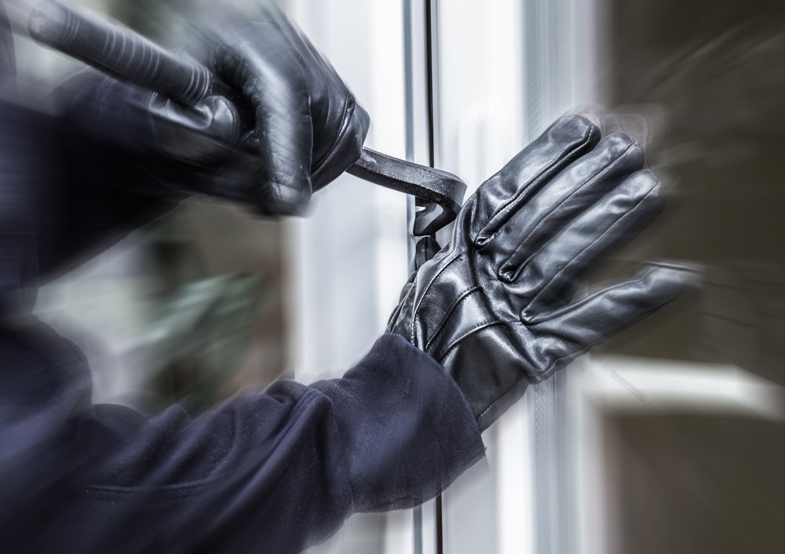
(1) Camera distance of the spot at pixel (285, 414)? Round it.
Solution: 41 cm
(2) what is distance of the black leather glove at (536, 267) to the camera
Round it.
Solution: 46 cm
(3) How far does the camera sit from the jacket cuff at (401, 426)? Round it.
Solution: 43 cm
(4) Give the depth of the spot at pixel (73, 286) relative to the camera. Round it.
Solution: 37 cm
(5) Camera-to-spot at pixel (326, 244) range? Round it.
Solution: 53 cm
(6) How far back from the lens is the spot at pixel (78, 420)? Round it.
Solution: 33 cm
